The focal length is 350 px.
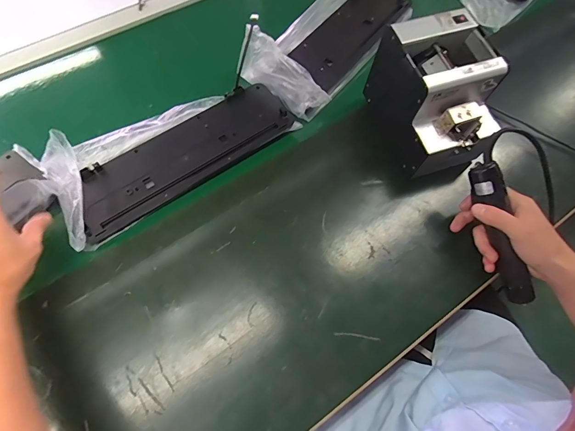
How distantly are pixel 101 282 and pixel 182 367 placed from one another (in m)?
0.16

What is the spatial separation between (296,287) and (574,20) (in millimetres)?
818

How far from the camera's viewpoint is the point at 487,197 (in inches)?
18.50

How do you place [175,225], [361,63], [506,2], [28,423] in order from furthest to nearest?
[506,2] > [361,63] > [175,225] > [28,423]

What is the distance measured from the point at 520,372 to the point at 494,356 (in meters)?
0.04

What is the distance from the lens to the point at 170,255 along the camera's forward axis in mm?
494

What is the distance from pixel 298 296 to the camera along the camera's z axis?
0.48 metres

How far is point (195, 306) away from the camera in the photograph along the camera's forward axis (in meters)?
0.47

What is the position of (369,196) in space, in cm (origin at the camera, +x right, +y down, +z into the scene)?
(12.7, -2.9, 55.0)

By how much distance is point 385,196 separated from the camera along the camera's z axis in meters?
0.56

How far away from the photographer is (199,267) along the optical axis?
49.0 cm

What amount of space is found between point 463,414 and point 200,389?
0.962 feet

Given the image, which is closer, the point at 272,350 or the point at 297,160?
the point at 272,350

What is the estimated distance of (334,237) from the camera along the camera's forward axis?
52.0cm

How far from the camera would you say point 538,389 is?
0.49m

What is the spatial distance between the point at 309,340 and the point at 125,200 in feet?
1.08

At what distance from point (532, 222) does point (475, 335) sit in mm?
246

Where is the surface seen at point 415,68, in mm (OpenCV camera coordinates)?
(170, -195, 469)

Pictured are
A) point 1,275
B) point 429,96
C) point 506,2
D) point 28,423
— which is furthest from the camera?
point 506,2

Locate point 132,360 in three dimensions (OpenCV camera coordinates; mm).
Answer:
(-195, 182, 444)

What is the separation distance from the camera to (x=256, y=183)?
53.9cm

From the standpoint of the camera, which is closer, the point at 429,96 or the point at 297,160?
the point at 429,96

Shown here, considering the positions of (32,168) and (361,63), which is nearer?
(32,168)
